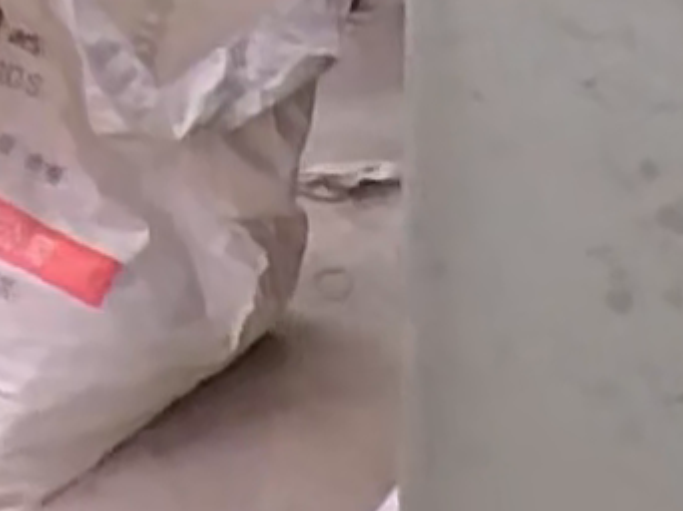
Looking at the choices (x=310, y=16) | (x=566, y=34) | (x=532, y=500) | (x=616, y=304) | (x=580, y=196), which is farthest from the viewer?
(x=310, y=16)

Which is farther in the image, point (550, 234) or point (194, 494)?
point (194, 494)

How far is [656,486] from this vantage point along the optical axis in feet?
1.536

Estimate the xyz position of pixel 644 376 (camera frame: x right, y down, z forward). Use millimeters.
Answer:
(105, 42, 503)

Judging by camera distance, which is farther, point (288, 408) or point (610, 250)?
point (288, 408)

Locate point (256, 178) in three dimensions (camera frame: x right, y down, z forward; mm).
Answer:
(-76, -69, 1306)

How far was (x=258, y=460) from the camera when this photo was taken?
4.449ft

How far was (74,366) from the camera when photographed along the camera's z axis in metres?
1.350

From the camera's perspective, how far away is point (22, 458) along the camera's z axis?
1.362 metres

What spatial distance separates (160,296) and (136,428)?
14.5 cm

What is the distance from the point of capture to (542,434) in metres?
0.485

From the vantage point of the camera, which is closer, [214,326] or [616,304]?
[616,304]

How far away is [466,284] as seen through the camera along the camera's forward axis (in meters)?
0.556

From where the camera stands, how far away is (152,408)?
1417 millimetres

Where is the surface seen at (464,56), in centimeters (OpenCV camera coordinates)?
(5.8, -9.3, 68.3)

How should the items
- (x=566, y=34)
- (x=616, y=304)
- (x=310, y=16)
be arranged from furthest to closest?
(x=310, y=16) → (x=566, y=34) → (x=616, y=304)

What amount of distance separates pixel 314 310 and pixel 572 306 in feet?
3.420

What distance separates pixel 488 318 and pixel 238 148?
760mm

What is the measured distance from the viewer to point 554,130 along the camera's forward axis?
2.087 ft

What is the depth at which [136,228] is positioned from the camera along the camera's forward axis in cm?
136.2

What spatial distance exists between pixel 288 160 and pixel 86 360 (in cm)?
26.4

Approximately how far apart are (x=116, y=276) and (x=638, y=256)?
88.7 cm

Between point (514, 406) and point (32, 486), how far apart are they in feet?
3.102
